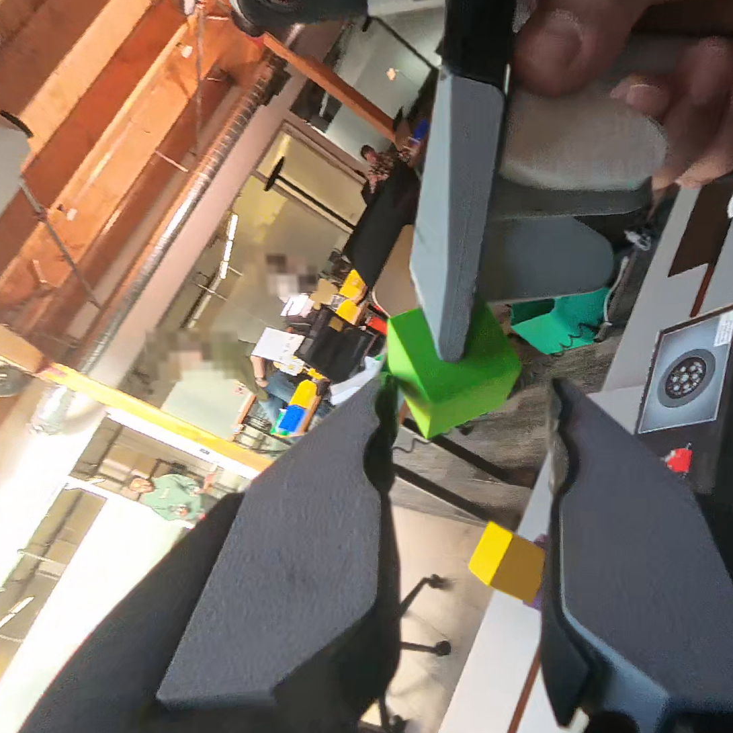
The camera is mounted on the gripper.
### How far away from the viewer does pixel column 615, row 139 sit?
134 millimetres

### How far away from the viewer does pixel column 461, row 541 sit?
2520 millimetres

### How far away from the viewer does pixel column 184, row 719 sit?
62 millimetres

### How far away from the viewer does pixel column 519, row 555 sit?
256 millimetres

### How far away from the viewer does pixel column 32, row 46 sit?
4616 millimetres

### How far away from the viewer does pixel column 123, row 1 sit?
5279 millimetres

